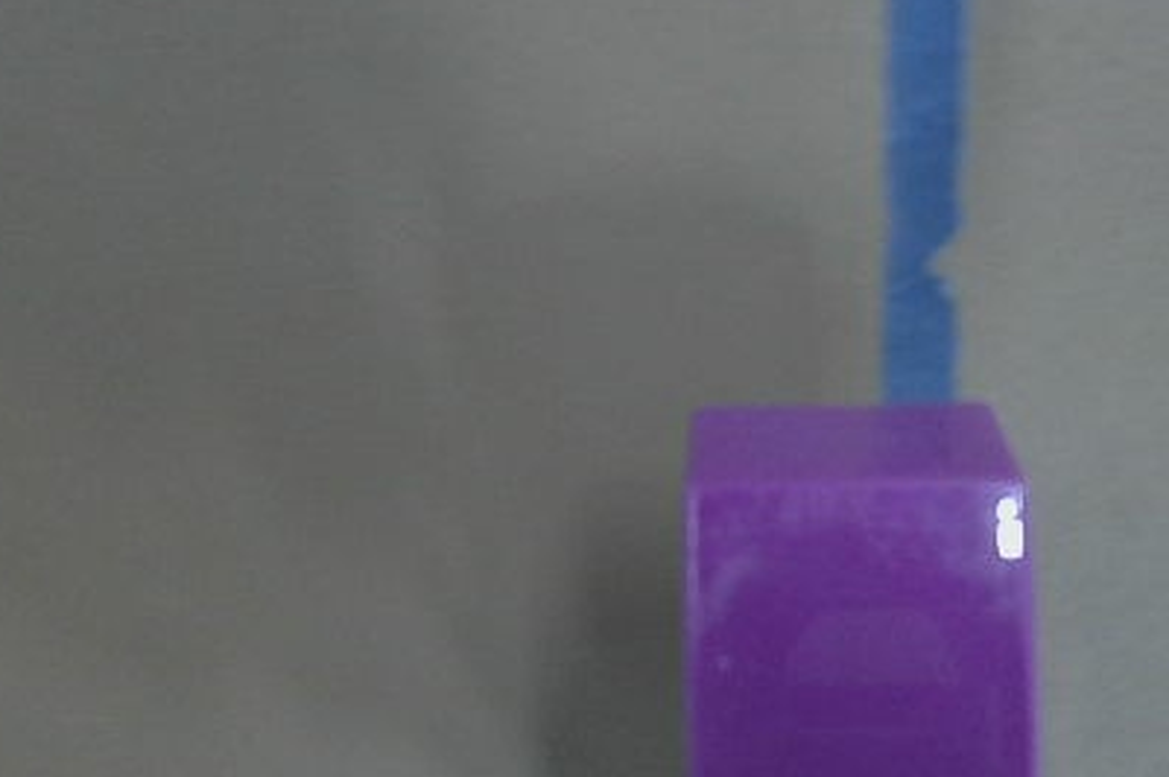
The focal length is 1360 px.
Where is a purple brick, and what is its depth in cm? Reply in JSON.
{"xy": [857, 568], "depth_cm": 12.0}
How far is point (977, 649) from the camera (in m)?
0.12
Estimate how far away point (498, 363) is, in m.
0.17
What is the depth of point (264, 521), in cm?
17.7
